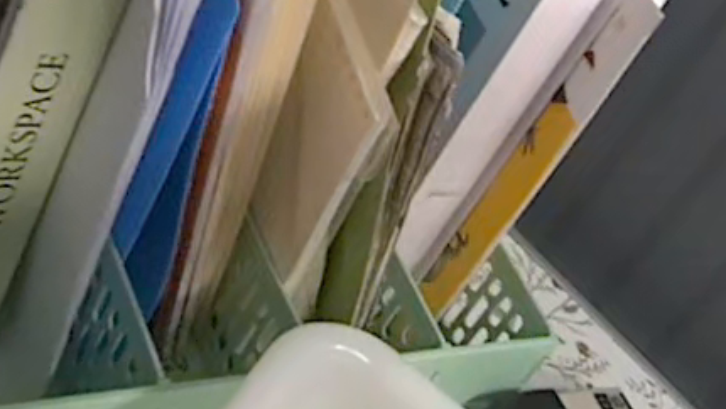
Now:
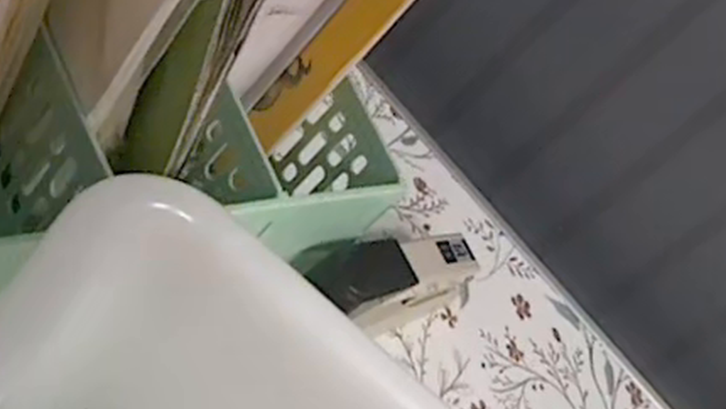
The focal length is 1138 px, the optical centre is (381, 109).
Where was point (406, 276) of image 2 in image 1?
out of view
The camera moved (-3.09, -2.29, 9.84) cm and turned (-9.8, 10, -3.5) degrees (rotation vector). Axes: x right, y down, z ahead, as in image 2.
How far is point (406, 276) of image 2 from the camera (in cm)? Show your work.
In image 1: out of view, so can't triangulate
Depth by eye ~ 56.9 cm
